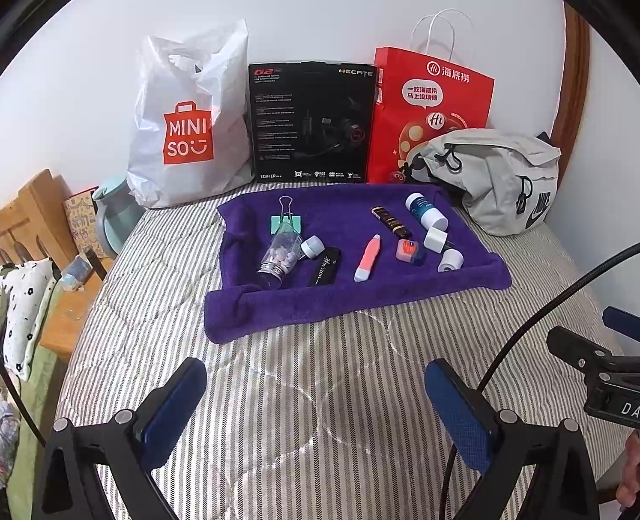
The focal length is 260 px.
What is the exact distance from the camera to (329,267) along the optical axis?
0.304 metres

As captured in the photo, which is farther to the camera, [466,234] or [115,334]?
[466,234]

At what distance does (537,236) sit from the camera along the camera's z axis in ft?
1.387

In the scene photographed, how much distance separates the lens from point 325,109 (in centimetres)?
39.3

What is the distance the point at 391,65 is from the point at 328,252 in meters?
0.321

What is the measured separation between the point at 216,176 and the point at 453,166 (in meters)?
0.392

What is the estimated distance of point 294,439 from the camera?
7.08 inches

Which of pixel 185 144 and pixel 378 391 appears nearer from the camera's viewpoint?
pixel 378 391

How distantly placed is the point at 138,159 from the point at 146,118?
78 millimetres

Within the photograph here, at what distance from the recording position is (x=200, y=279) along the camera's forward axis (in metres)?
0.310

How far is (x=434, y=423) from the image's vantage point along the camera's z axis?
7.36 inches

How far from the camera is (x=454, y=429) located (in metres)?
0.068

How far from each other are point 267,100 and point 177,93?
151mm

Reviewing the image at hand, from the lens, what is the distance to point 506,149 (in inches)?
12.07

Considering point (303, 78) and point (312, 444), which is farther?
point (303, 78)

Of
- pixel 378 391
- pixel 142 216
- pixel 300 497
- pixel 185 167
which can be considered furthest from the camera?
pixel 142 216

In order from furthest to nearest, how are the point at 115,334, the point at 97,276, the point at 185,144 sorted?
the point at 97,276
the point at 185,144
the point at 115,334

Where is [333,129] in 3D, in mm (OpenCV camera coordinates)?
(23, -230, 420)

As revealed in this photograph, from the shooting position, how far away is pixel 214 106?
329 millimetres

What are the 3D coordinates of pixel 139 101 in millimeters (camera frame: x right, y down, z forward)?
(-302, -282, 308)

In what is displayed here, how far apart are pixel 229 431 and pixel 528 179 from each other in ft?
1.742

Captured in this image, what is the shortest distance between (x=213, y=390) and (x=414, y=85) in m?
0.501

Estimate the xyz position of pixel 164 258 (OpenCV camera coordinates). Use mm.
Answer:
(-227, -6, 336)
